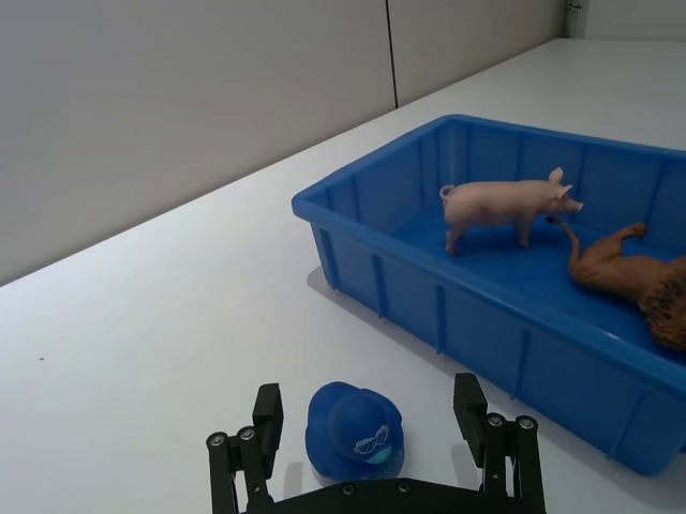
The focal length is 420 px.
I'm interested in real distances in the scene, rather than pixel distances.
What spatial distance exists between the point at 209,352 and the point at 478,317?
0.169 metres

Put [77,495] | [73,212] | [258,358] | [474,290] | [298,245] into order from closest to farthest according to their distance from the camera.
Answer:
[474,290] < [77,495] < [258,358] < [298,245] < [73,212]

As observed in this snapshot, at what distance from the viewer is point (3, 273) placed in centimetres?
37.6

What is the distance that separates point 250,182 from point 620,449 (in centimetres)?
40.1

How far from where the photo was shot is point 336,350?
0.258 m

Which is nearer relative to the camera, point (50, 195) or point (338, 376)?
point (338, 376)

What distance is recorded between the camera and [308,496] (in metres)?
0.124

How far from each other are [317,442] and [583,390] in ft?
0.377

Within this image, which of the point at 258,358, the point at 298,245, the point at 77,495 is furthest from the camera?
the point at 298,245

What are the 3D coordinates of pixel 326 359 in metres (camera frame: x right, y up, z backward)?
(-0.011, -0.065, -0.253)

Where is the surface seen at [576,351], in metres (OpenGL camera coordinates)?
(0.086, -0.038, -0.156)

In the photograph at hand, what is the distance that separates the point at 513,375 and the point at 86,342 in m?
0.277

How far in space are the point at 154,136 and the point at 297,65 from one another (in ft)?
0.595

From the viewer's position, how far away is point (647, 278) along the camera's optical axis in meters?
0.228

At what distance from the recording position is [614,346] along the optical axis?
0.147 m

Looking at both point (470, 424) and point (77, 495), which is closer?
point (470, 424)

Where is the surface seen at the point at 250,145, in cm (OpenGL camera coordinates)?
(-10.9, 12.2, -48.6)

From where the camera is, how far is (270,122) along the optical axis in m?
0.493

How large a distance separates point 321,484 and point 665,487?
14.5cm

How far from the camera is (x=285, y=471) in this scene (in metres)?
0.201

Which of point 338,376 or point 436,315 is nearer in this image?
point 436,315

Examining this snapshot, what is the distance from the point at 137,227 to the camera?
42.0 centimetres

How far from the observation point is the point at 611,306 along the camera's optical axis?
0.247 meters
